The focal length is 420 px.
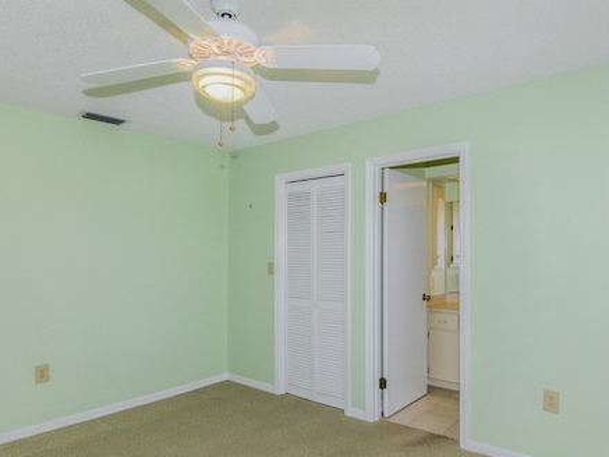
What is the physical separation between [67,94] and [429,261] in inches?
136

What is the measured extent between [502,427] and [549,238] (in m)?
1.23

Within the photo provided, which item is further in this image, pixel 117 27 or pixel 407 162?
pixel 407 162

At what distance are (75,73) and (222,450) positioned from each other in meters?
2.51

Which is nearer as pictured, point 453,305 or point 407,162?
point 407,162

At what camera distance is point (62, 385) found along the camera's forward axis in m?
3.39

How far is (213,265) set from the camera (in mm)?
4393

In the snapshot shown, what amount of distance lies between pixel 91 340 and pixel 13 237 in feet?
3.14

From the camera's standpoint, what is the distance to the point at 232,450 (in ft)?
9.21

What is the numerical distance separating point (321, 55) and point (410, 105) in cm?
152

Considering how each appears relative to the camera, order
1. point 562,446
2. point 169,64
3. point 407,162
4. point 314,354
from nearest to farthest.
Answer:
1. point 169,64
2. point 562,446
3. point 407,162
4. point 314,354

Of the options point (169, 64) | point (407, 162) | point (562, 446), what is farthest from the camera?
point (407, 162)

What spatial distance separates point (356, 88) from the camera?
8.96 feet

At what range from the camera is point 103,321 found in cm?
364

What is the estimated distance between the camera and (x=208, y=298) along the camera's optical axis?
433cm

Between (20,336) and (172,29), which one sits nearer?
(172,29)

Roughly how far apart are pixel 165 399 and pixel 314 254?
1.89 meters

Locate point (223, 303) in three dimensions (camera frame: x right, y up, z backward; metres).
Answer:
(-0.81, -0.78, -4.46)

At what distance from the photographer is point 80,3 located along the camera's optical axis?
196 cm

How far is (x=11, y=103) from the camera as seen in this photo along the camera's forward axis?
129 inches

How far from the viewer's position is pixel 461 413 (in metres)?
2.66

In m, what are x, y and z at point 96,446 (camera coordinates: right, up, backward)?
(-1.40, -1.50, -2.98)

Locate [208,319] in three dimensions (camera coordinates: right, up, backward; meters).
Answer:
(-0.94, -0.92, -4.31)
